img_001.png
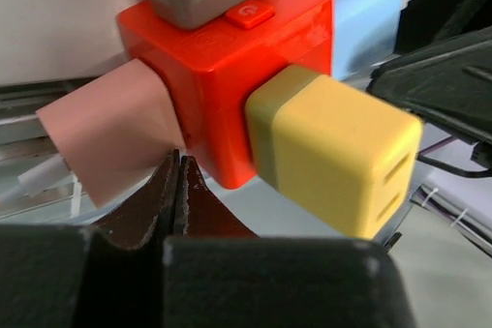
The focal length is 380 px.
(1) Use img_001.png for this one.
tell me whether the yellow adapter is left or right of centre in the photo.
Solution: right
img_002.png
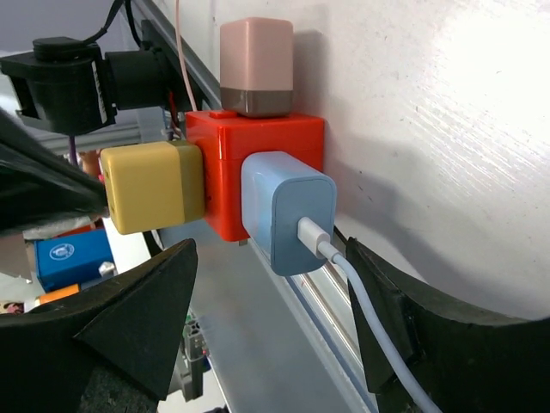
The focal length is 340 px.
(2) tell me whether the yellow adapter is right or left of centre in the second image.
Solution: left
